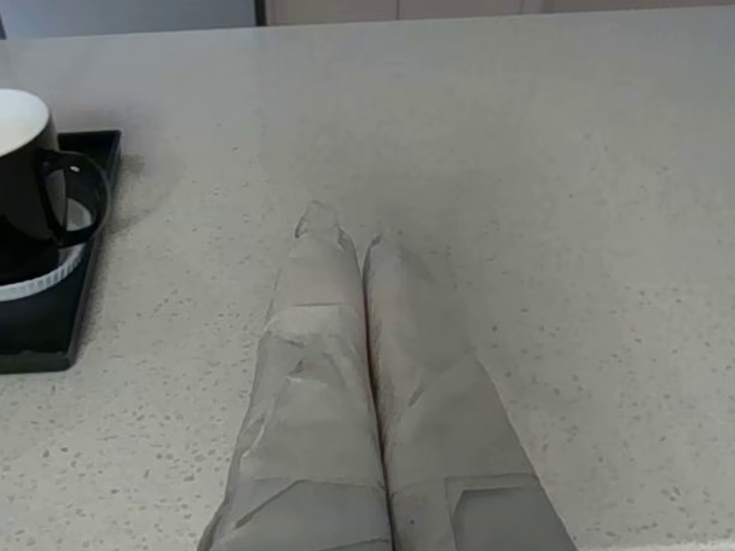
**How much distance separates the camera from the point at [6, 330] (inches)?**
16.1 in

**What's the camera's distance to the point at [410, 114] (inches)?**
23.6 in

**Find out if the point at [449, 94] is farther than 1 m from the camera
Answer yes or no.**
no

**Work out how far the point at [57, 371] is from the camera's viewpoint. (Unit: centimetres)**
39.2 cm

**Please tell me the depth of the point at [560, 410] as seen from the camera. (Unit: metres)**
0.388 m

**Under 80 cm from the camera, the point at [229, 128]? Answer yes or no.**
yes

